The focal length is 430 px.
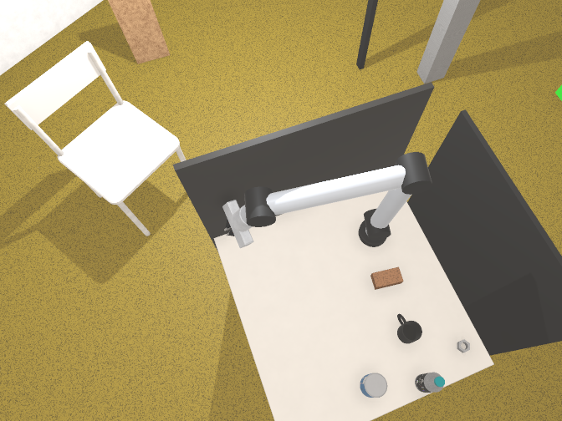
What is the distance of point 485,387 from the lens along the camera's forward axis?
2.045 metres

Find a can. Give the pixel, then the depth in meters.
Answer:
[373,385], 1.347 meters

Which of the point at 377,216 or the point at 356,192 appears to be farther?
the point at 377,216

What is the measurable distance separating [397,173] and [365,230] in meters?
0.481

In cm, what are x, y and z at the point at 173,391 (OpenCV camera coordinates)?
(-51.4, 87.1, 209.1)

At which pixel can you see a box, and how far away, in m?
(386, 278), 1.556 m

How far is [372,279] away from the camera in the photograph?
1.579 metres

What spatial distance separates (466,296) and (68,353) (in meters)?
1.951

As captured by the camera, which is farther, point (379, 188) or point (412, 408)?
point (412, 408)

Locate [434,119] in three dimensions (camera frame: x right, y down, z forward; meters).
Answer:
(0.977, -0.582, 2.672)

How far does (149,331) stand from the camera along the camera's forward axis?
86.92 inches

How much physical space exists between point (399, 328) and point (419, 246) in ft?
1.110

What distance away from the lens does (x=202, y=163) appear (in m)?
1.187

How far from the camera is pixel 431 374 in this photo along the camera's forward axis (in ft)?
4.353

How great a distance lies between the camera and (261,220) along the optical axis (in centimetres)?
123.8

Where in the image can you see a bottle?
(429,382)

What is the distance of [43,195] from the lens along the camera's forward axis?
2.533 metres

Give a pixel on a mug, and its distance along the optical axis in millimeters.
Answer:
[408,330], 1512 millimeters

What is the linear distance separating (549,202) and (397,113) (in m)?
1.653

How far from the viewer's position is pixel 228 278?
1613 mm

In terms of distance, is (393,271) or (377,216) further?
(393,271)
